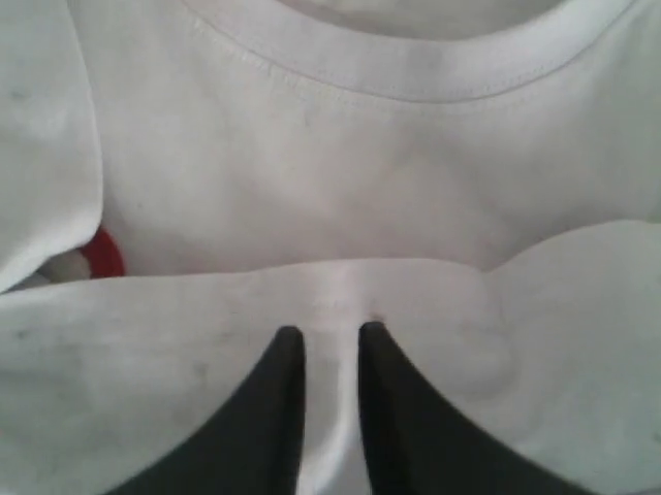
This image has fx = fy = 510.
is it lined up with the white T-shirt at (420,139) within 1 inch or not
No
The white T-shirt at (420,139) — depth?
6.1 inches
